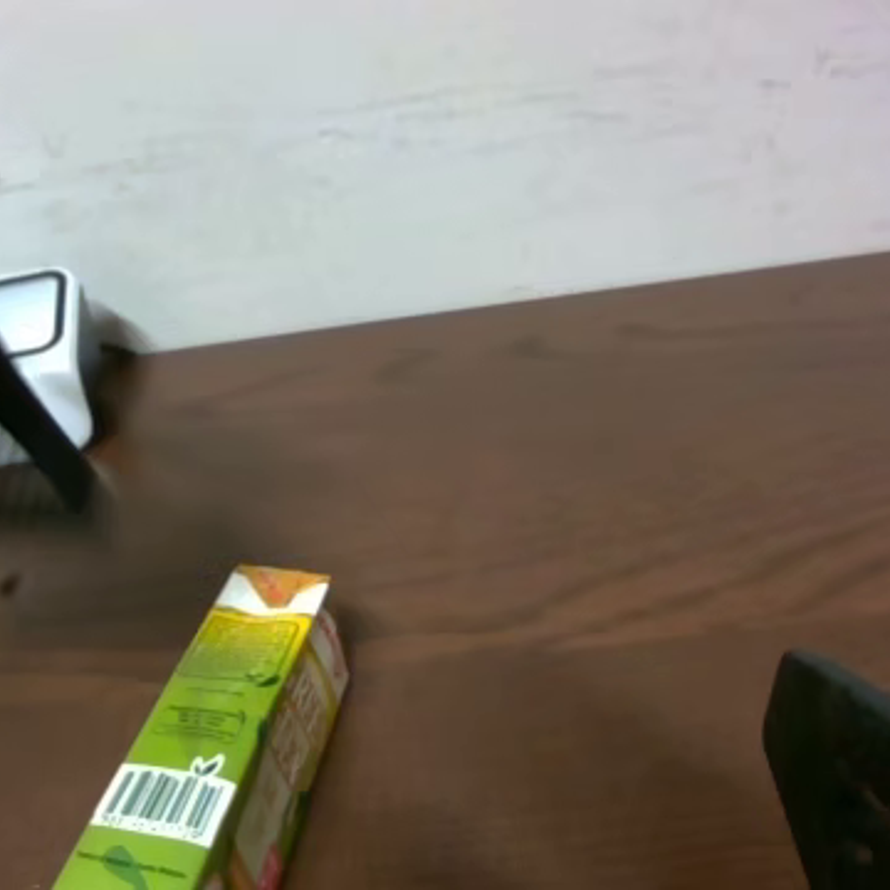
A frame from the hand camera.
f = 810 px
width of the barcode at 161,802 in scene (cm):
1.7
